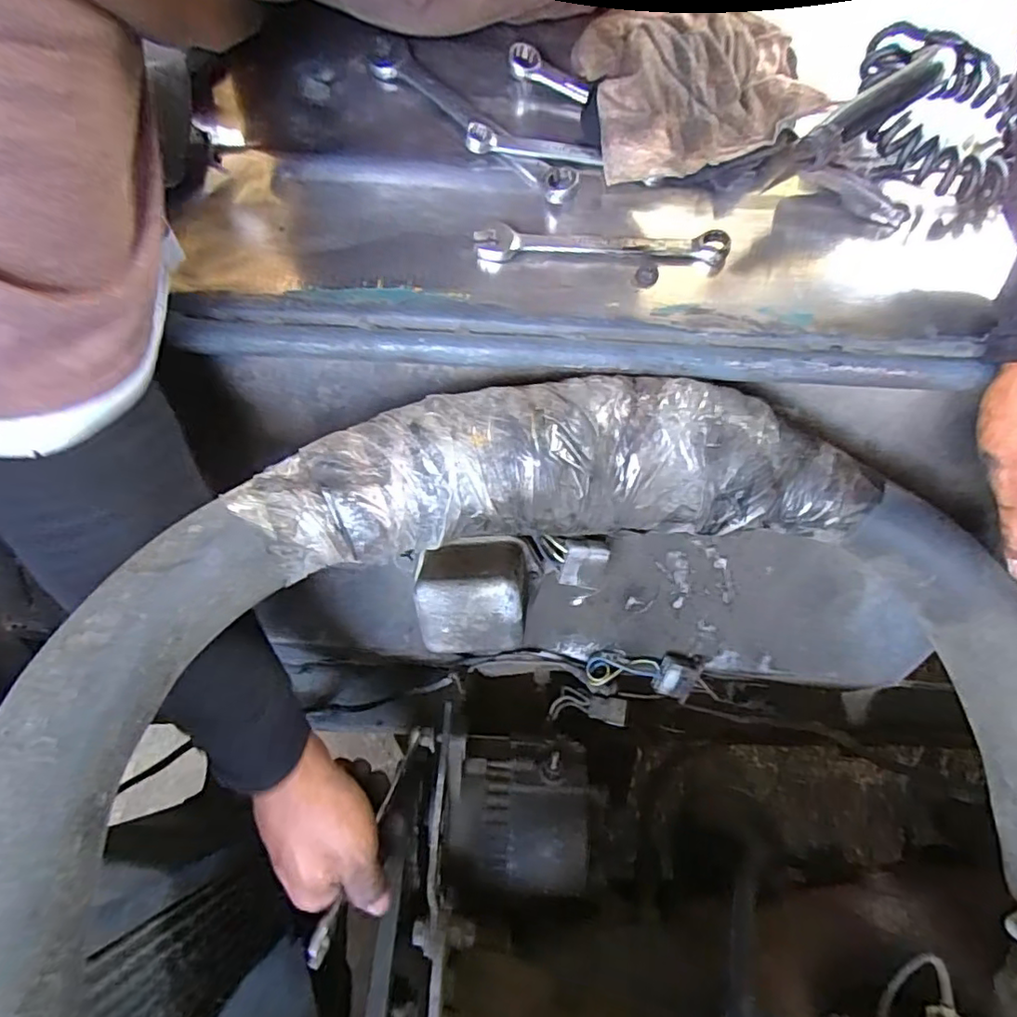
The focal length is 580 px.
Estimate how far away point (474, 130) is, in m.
0.347
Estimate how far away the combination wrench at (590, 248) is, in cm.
33.7
